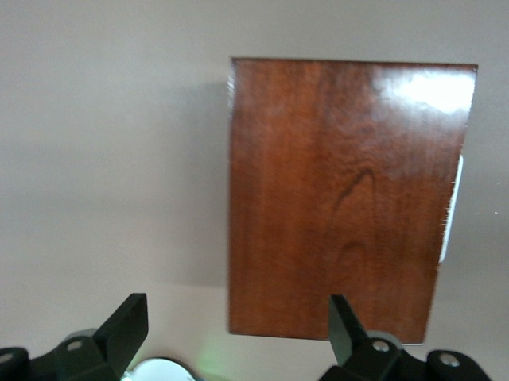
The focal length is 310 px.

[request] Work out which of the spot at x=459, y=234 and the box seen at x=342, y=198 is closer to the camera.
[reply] the box seen at x=342, y=198
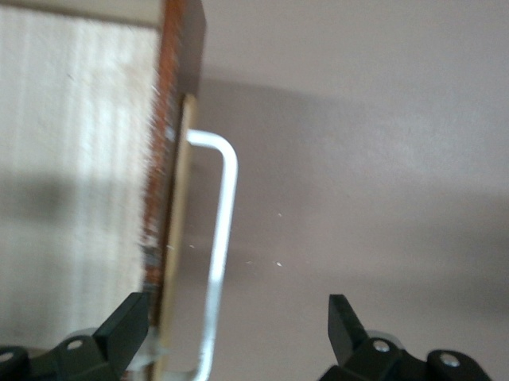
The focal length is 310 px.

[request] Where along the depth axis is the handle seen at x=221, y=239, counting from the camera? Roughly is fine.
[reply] roughly 20 centimeters
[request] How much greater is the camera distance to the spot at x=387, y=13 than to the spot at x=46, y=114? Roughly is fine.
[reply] roughly 10 centimeters
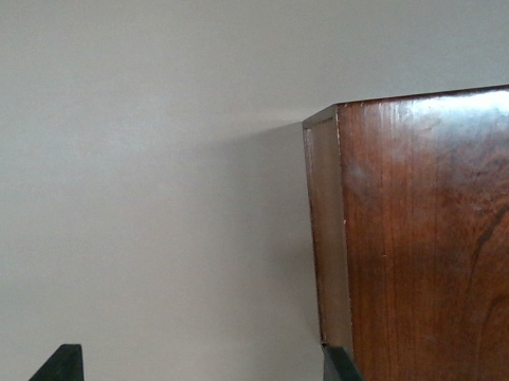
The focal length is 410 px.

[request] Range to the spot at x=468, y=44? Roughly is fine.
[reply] roughly 60 centimeters
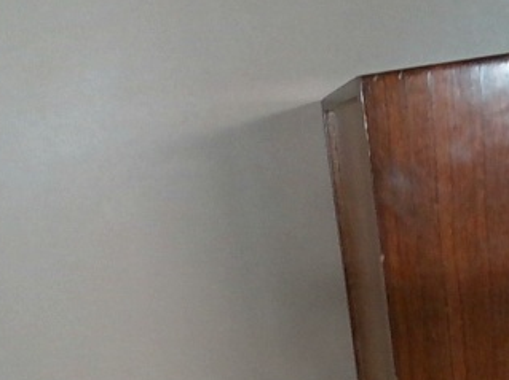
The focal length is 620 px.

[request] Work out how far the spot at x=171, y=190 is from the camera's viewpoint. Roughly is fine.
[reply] roughly 59 centimeters
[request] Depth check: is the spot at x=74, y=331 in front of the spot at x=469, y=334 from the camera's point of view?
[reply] no
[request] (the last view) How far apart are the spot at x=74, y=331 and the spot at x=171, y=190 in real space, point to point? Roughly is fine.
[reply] roughly 17 centimeters
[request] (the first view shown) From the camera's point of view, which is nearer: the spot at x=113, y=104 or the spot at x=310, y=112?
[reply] the spot at x=310, y=112
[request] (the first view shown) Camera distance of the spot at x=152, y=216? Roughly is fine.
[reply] roughly 60 centimeters
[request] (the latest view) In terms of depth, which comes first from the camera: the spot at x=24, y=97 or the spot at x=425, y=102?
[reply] the spot at x=425, y=102
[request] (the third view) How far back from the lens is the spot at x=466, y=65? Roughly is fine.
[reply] roughly 60 centimeters
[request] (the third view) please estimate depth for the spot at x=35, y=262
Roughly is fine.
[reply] roughly 61 centimeters
